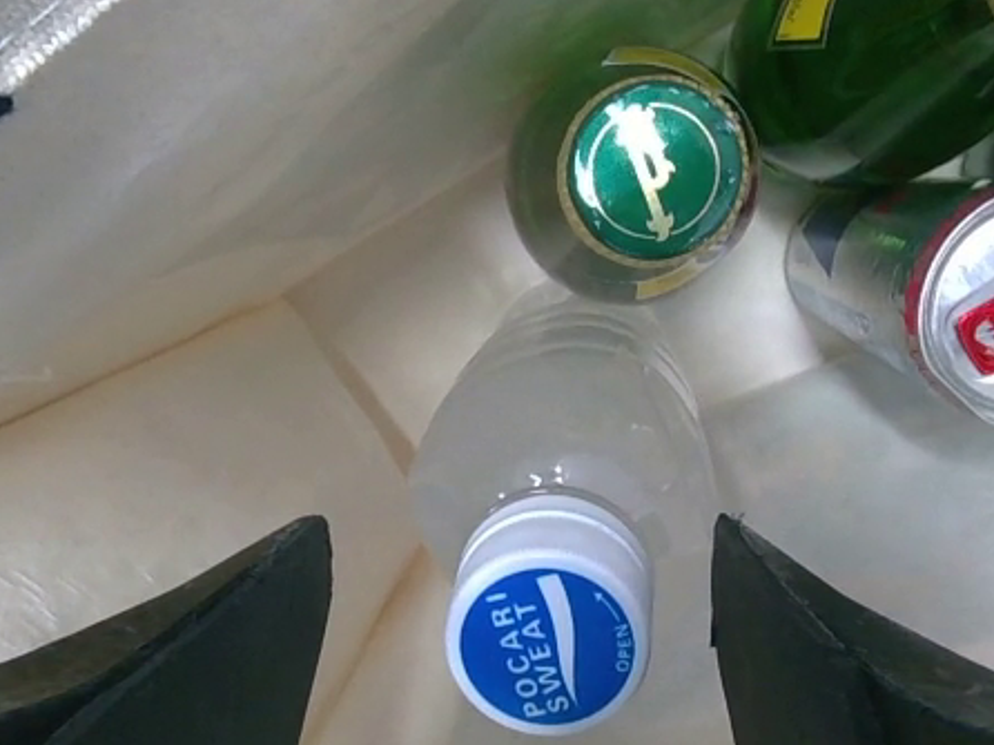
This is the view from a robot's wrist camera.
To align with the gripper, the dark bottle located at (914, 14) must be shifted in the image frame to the left.
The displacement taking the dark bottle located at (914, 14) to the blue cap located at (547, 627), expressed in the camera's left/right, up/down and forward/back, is 6.8 centimetres left, 10.4 centimetres down and 3.8 centimetres back.
